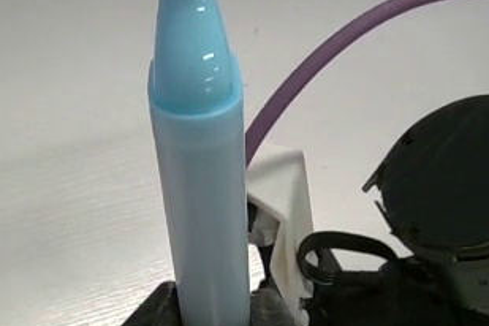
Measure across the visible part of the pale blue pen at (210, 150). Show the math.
Physical size ≈ 1.3 cm
Endpoints: (157, 155), (243, 148)
Apparent size = √((243 - 157)² + (155 - 148)²) = 86 px
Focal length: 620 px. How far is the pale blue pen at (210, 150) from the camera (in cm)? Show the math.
Depth = focal length × physical size / apparent size = 620 × 1.3 / 86 = 9.4 cm
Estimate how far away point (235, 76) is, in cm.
9.1
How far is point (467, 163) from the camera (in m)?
0.19
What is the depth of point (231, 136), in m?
0.09
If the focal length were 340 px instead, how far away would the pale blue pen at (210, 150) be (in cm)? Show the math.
Depth = focal length × physical size / apparent size = 340 × 1.3 / 86 = 5.1 cm
